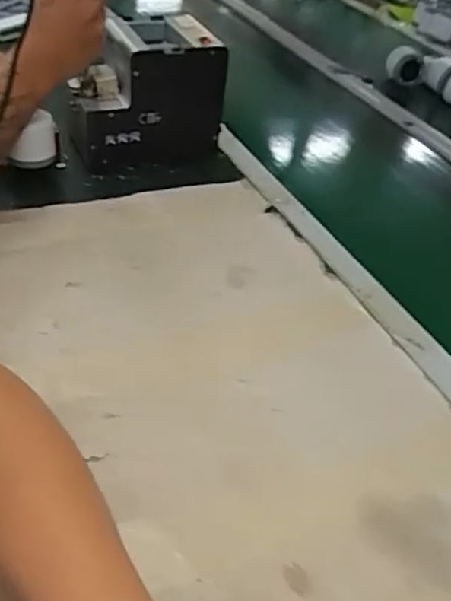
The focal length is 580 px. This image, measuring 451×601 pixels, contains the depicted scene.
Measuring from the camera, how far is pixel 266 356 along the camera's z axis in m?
0.540

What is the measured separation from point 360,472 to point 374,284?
0.821ft

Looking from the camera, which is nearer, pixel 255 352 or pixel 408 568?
pixel 408 568

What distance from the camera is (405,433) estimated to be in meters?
0.488

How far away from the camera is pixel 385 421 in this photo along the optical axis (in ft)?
1.615

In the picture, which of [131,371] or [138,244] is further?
[138,244]

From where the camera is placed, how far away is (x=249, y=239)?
0.685 meters

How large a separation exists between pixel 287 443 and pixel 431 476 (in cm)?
11.3

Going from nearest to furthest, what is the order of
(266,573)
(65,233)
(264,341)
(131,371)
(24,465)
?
(24,465), (266,573), (131,371), (264,341), (65,233)

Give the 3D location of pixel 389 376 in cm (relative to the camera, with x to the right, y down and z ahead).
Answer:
(14.7, 7.1, 53.3)

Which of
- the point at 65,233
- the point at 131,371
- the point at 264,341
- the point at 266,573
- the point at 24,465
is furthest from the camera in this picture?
the point at 65,233

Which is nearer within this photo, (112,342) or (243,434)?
(243,434)

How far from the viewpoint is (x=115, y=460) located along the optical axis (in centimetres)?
42.6

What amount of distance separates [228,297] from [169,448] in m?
0.208

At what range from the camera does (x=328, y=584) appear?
0.374 m

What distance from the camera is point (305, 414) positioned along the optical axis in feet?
1.614

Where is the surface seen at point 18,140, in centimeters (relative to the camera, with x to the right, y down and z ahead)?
(-23.2, -17.5, 65.2)

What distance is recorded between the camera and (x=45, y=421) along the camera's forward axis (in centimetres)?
30.7

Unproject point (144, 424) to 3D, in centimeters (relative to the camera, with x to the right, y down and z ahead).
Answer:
(-6.5, 10.1, 45.8)

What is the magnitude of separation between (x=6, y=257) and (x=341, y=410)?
1.233 feet

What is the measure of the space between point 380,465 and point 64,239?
15.97 inches

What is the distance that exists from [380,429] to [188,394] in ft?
0.534

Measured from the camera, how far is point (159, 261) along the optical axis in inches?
25.12
